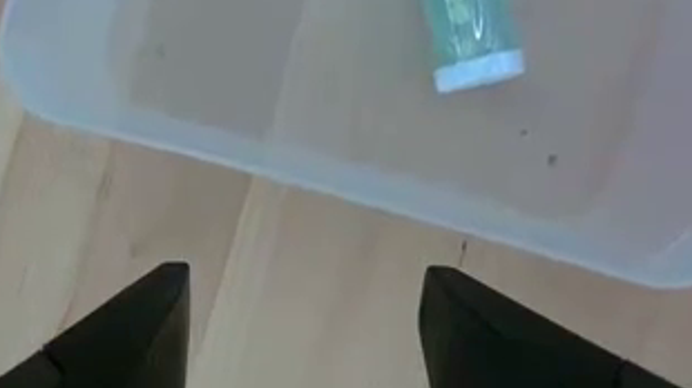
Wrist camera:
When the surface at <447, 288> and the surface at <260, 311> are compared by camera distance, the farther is the surface at <260, 311>.
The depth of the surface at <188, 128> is 235mm.
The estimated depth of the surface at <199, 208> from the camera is 238mm.
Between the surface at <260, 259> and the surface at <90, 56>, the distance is 88mm.
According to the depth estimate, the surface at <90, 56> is 230mm from the camera.
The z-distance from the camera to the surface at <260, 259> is 240mm.
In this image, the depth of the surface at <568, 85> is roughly 243mm.
